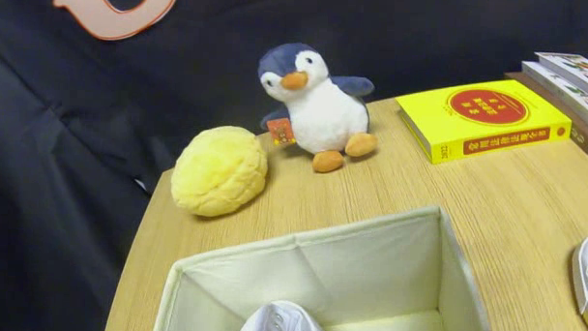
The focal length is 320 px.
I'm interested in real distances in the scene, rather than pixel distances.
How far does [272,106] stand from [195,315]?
25.90 inches

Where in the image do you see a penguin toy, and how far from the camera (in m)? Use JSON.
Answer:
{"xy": [318, 109], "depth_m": 0.460}

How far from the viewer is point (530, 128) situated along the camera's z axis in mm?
377

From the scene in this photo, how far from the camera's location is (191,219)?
0.523 metres

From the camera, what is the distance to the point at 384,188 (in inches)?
16.59

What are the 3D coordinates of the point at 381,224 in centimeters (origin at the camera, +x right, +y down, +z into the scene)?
(5.1, 3.7, 17.5)

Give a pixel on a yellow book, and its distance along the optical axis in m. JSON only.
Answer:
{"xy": [484, 119], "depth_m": 0.419}

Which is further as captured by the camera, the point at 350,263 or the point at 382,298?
the point at 382,298

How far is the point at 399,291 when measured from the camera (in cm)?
21.9

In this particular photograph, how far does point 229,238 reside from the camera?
450mm

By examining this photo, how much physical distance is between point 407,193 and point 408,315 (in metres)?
0.195

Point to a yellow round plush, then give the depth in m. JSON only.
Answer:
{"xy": [220, 170], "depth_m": 0.440}

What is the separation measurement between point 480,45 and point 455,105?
11.98 inches

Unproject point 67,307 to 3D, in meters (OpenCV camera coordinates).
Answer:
(-0.633, 0.395, 0.625)

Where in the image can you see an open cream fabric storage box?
(474,324)

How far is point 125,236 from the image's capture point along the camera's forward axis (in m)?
0.826

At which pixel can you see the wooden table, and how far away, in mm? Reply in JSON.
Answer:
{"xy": [522, 198], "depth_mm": 325}

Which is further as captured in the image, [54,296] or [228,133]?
[54,296]

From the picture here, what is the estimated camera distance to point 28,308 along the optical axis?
1.718 ft

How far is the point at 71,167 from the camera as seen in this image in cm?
74.1

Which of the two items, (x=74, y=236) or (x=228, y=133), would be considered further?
(x=74, y=236)

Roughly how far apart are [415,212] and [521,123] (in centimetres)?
36.7
